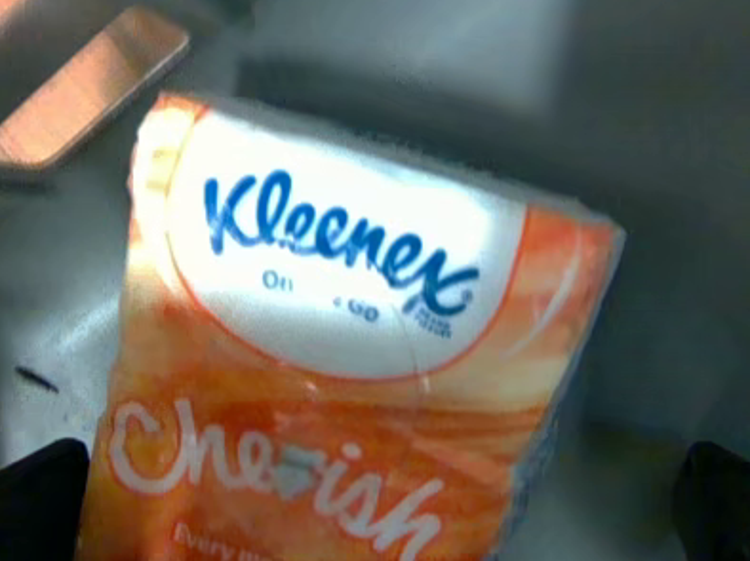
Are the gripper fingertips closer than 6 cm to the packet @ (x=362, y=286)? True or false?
True.
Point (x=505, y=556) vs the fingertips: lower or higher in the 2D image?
Lower.
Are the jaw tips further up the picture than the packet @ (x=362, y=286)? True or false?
False.
